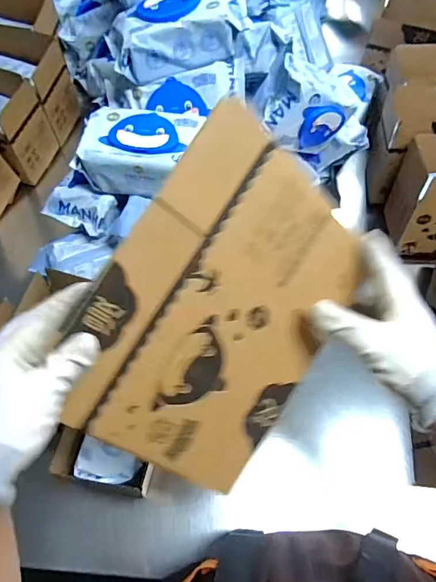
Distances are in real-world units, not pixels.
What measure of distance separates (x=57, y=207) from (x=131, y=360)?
0.425 meters

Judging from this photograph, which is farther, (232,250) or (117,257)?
(232,250)

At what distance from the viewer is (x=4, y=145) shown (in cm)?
76.1

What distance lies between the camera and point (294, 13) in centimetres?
88.1

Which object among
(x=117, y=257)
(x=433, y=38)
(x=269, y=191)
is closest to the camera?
(x=117, y=257)

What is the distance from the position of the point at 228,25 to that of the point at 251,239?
425 millimetres

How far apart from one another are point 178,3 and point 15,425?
62.3cm

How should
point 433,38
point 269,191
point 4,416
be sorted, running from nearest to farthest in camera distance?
point 4,416 → point 269,191 → point 433,38

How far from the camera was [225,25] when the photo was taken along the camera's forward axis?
656mm

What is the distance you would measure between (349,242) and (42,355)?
0.936 ft

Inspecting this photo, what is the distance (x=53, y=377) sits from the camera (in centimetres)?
31.5

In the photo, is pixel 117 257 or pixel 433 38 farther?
pixel 433 38

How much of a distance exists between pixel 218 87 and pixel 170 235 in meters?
0.428

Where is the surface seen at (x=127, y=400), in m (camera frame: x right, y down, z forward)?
(-0.074, 0.090, 0.368)

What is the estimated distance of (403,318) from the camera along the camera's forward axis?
386 millimetres

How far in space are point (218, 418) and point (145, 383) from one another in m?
0.078

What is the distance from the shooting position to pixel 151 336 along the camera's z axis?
367mm

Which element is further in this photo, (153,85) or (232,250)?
(153,85)

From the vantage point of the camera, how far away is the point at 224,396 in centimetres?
40.3

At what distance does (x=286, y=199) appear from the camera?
38.9cm

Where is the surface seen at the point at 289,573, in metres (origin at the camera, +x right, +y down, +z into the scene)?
(0.062, 0.243, 0.378)

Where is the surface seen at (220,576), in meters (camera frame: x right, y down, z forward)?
(0.002, 0.261, 0.401)

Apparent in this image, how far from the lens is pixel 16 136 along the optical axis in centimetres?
76.8
